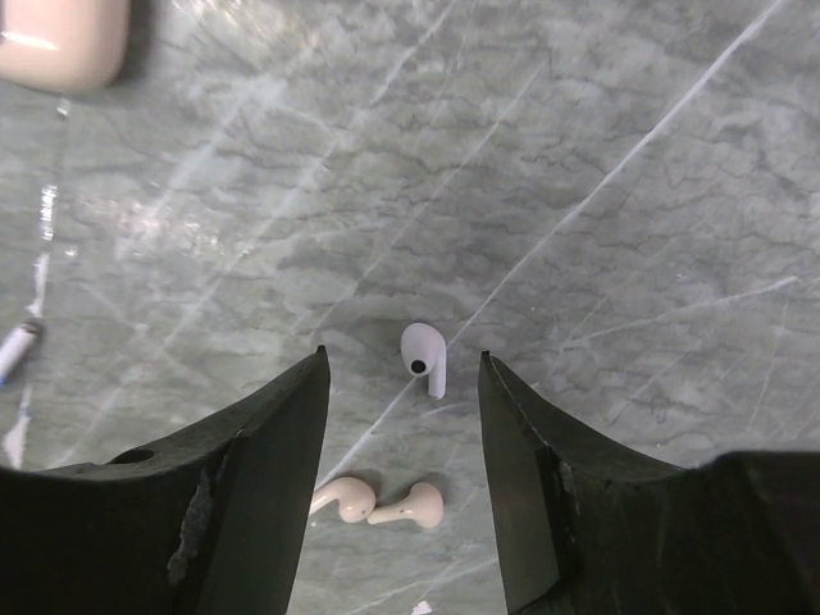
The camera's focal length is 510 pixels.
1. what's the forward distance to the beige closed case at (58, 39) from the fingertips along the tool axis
47 millimeters along the approach axis.
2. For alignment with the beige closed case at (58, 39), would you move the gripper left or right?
My answer: left.
